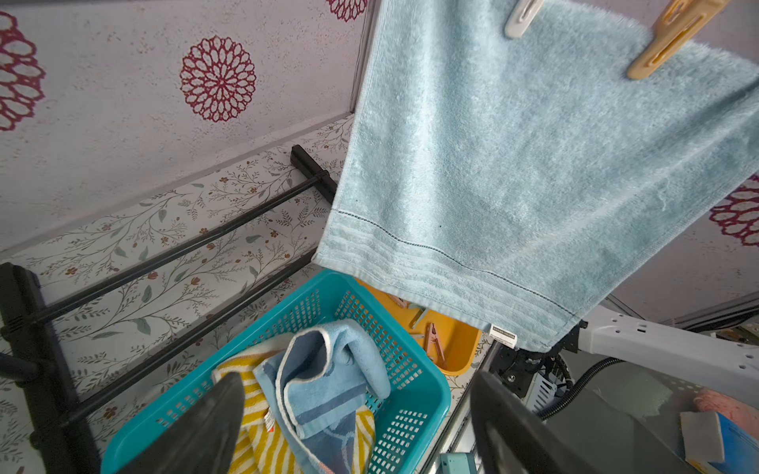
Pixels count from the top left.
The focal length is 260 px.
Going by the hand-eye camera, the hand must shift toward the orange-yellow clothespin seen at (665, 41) up.
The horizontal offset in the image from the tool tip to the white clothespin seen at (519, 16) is 10.2 centimeters right.
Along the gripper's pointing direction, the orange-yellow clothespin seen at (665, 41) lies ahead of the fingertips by 12.8 centimeters.
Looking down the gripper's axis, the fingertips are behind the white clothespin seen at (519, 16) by 14.9 centimeters.
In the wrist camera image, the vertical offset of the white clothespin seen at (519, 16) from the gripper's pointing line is 12.9 centimeters up.
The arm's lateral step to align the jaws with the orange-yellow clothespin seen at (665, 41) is 18.3 centimeters right.
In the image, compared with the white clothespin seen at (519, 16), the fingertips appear lower.
